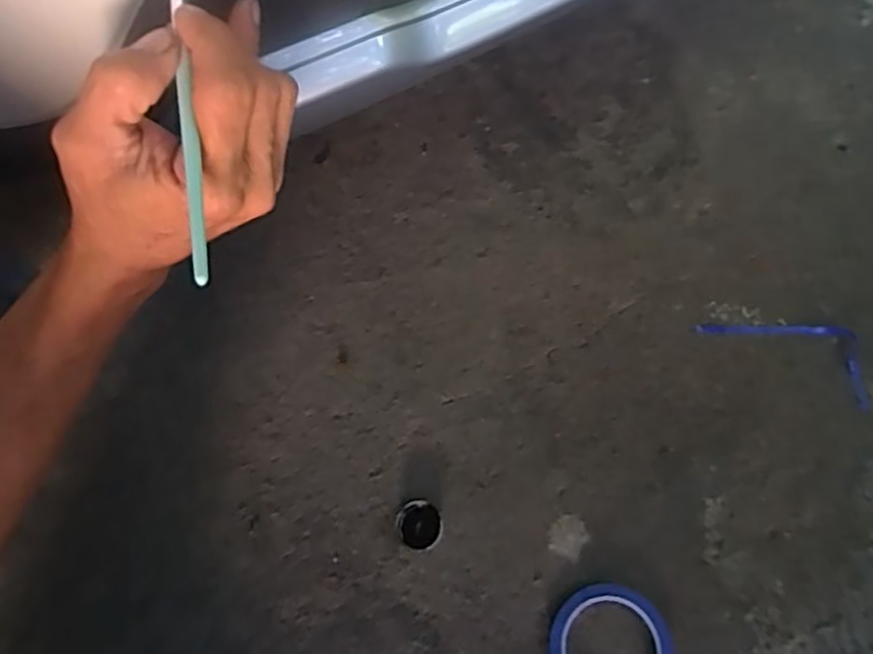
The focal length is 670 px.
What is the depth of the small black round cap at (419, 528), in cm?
60.4
